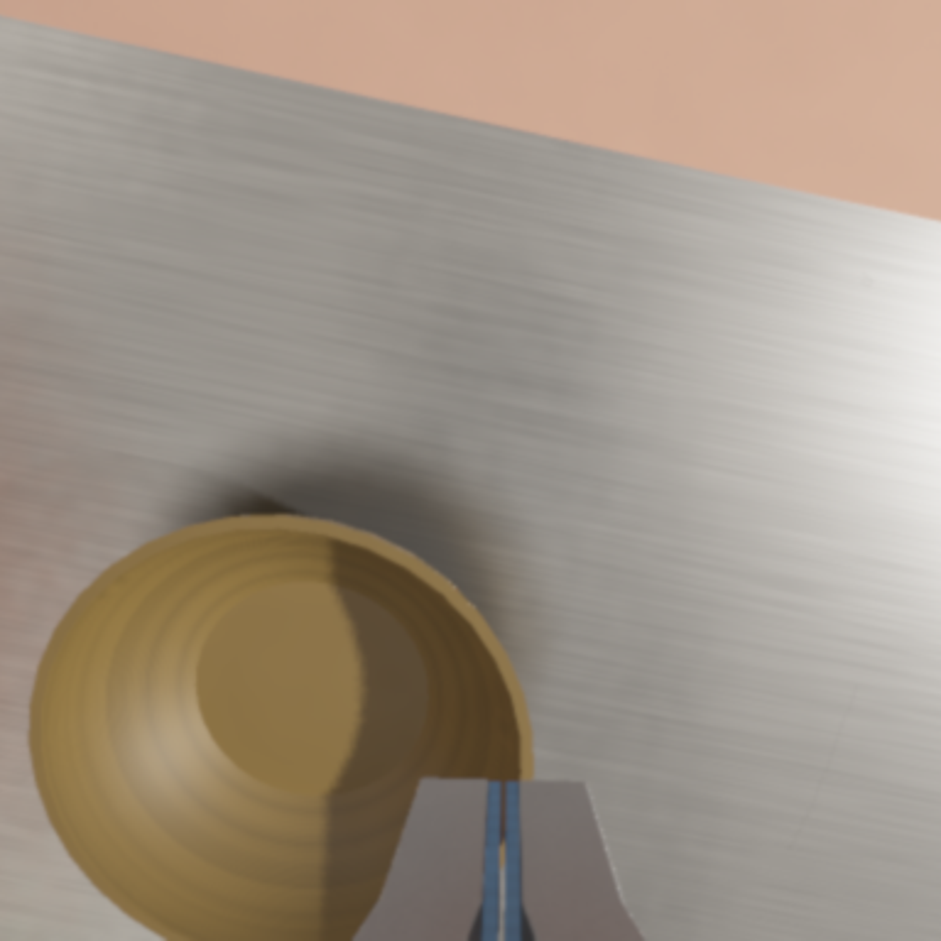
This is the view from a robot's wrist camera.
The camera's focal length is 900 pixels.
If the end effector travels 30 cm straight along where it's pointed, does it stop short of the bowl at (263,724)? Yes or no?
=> no
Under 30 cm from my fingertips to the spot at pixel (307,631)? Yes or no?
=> yes
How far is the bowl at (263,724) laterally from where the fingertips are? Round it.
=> 7 cm to the left to line up with the bowl at (263,724).
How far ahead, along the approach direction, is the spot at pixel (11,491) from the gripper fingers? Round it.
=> It's 13 cm.
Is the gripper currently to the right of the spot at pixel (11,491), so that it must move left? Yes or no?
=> yes
